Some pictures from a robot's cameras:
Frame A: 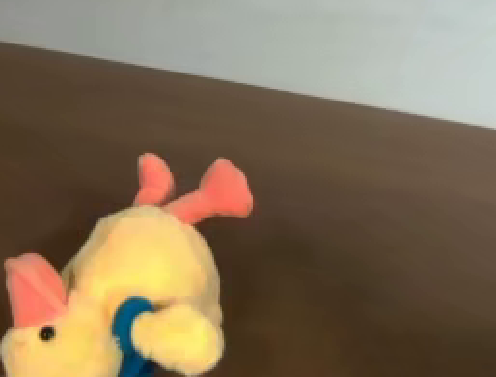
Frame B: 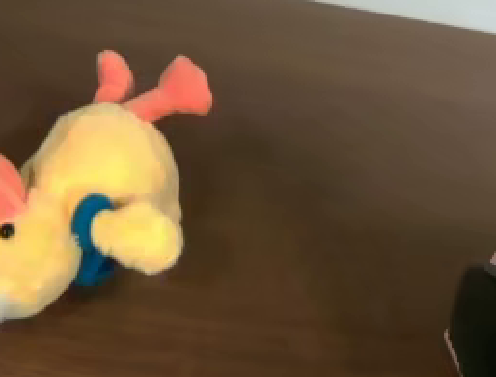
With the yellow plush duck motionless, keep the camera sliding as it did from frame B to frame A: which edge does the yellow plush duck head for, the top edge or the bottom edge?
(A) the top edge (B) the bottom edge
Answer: B
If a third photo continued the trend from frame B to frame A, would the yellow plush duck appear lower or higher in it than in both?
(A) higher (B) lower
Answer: B
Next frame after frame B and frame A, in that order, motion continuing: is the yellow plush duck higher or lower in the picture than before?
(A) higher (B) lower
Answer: B
